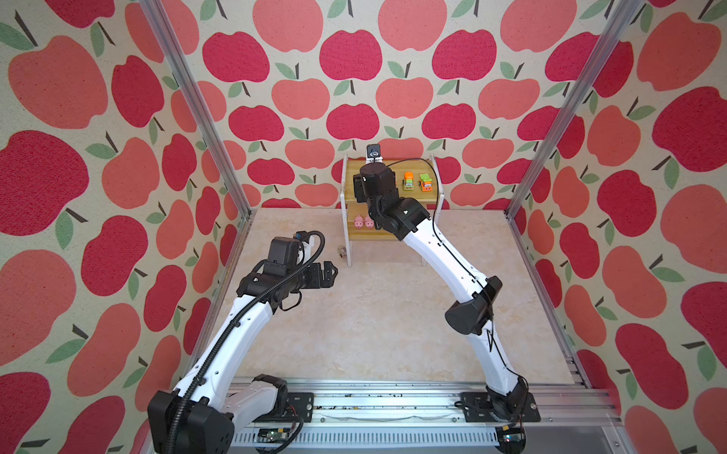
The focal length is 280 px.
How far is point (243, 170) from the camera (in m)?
1.111
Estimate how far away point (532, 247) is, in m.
1.118
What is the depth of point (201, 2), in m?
0.719
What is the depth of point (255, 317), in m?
0.491
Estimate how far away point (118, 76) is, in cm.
61.6
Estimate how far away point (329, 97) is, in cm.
91.0
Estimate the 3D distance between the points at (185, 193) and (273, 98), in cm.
41.2
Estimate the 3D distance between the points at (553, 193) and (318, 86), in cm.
90.2
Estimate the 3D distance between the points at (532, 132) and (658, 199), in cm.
46.2
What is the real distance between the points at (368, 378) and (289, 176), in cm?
80.7
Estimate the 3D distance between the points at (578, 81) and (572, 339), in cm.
81.2
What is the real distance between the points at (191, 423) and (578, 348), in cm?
105.8
